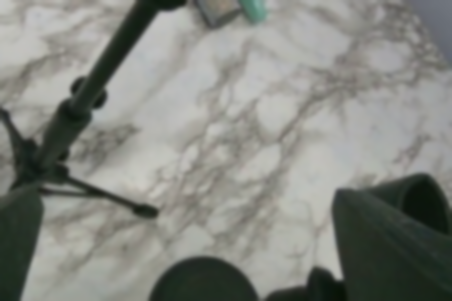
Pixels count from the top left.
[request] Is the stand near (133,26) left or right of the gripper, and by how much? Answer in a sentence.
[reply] The lateral shift required before the jaws line up with the stand near (133,26) is 2.6cm to the left.
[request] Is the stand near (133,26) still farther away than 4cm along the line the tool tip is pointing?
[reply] Yes
